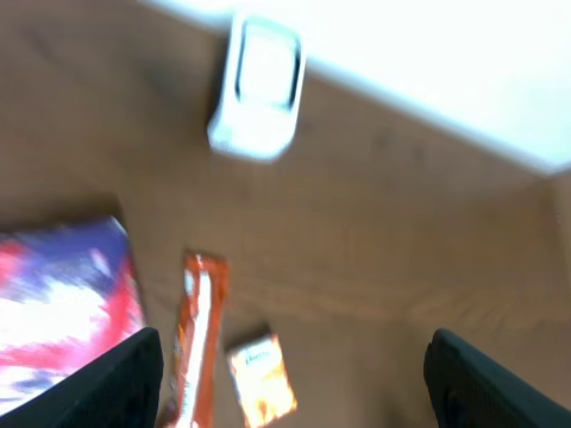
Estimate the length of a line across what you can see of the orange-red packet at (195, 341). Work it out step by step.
Actual size ~ 3.7 cm
Edge pixels: (177, 339), (217, 344)
Size in the image = sqrt((217 - 177)**2 + (344 - 339)**2) = 40 px
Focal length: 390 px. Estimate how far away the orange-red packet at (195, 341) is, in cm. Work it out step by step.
Distance from the camera = focal length * actual size / size in the image = 390 * 3.7 / 40 = 36.1 cm
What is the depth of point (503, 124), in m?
0.691
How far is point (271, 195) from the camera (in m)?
0.467
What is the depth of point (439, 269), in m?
0.594
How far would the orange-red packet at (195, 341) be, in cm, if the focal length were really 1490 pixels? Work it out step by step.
Distance from the camera = focal length * actual size / size in the image = 1490 * 3.7 / 40 = 137.8 cm
